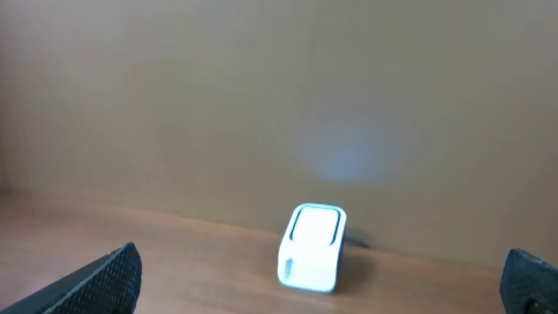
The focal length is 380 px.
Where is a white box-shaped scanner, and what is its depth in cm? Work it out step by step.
Position in the image: (310, 247)
Opposite edges: (303, 289), (318, 204)
Span in the image = √((318 − 303)² + (289 − 204)²) = 86 px
Real span ≈ 13.7 cm
Distance = focal length × real span / span in the image = 380 × 13.7 / 86 = 60.5 cm
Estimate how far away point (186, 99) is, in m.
0.731
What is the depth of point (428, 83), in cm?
59.5
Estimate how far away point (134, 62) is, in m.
0.747
